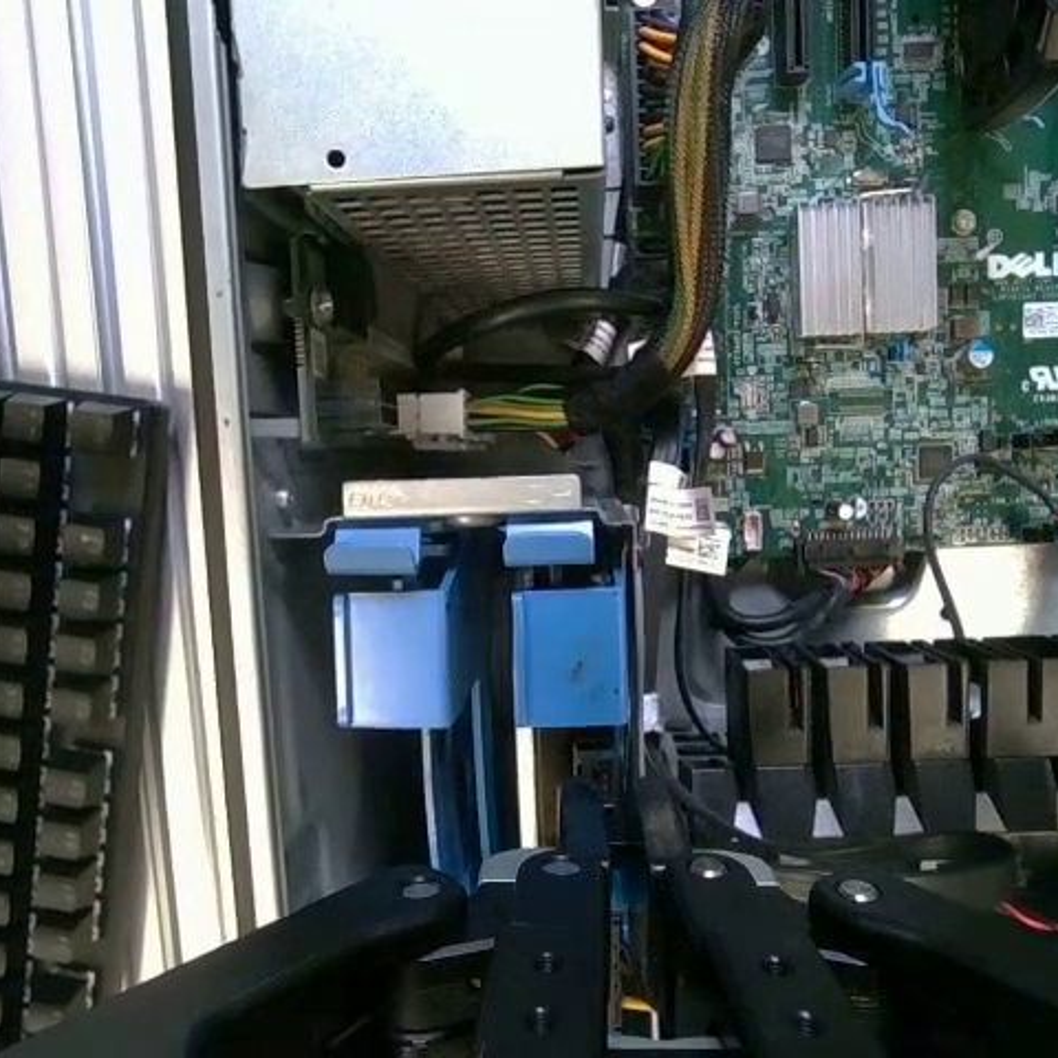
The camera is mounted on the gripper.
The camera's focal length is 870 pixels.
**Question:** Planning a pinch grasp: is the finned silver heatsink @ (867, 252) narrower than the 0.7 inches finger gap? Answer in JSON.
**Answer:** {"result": false}

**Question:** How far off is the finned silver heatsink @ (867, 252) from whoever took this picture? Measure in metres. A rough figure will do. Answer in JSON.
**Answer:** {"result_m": 0.28}

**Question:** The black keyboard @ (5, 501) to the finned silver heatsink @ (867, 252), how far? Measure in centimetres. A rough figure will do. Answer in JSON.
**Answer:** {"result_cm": 30}

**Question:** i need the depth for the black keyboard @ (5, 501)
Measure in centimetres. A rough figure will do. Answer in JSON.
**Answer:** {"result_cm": 30}

